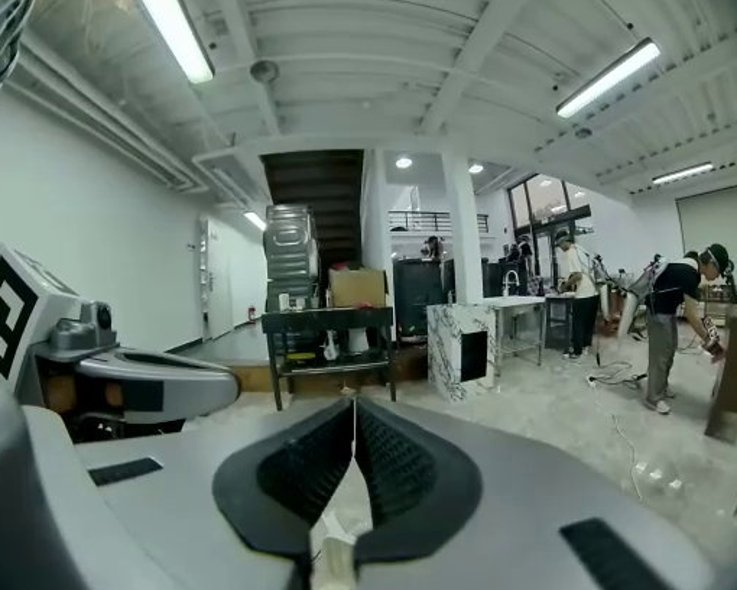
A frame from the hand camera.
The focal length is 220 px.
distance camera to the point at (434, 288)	2.56 m.
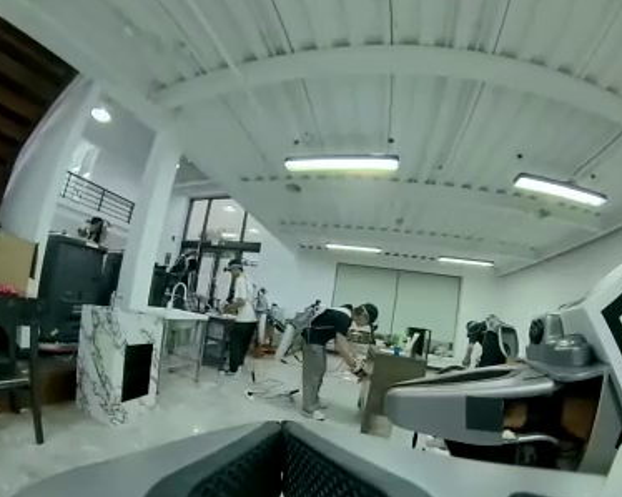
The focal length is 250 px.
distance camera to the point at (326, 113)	2.47 m.
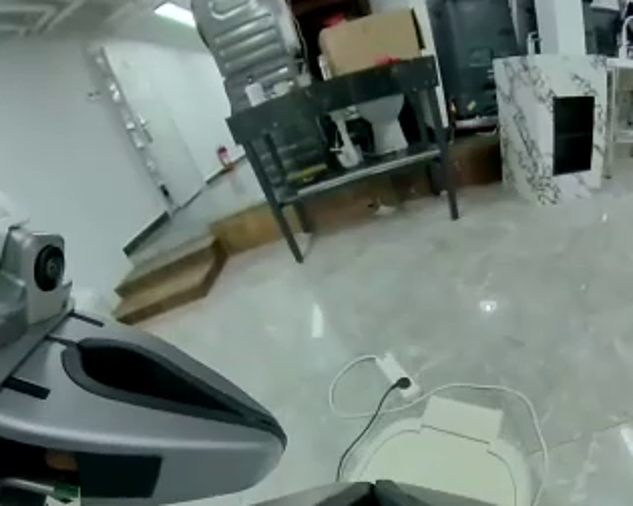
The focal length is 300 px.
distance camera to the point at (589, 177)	1.38 m.
